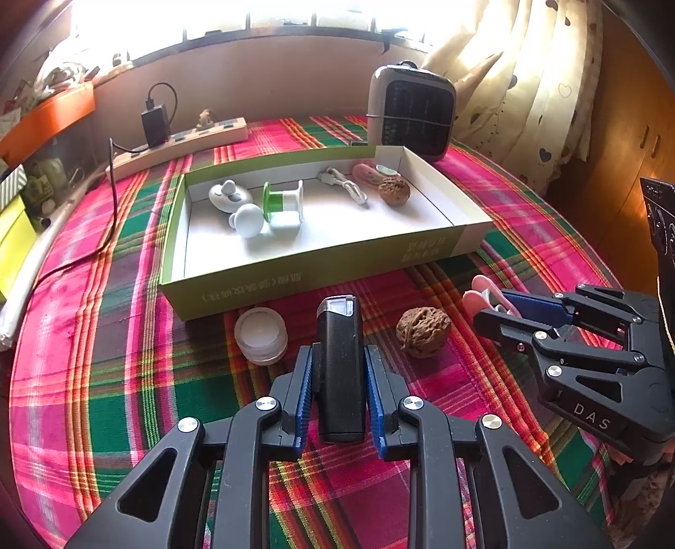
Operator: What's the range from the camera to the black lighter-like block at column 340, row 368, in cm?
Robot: It's 10.1 cm away.
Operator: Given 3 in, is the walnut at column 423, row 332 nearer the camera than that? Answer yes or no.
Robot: No.
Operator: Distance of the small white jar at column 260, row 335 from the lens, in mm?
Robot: About 124 mm from the camera.
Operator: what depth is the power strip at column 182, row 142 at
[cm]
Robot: Close to 30.1 cm.
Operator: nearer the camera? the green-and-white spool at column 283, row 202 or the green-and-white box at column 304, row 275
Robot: Closer: the green-and-white box
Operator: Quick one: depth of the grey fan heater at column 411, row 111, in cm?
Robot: Around 25.7 cm.
